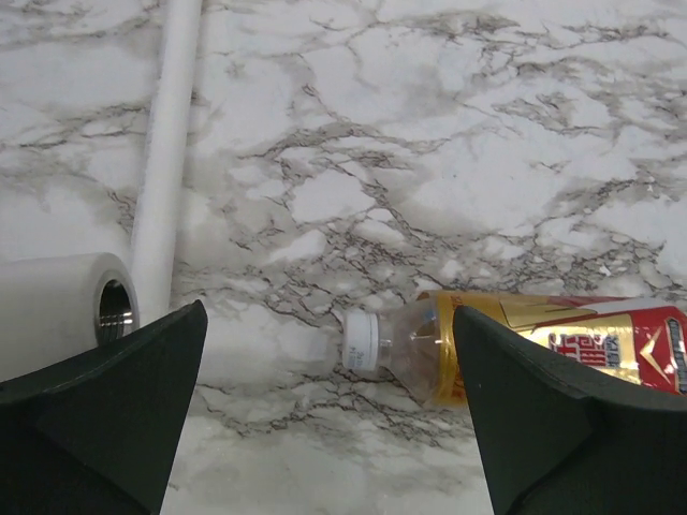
To be level with the cap at pixel (x=361, y=326), the gripper must still advance 3.5 centimeters.
Relative to the gripper, the cap at pixel (x=361, y=326) is on the right.
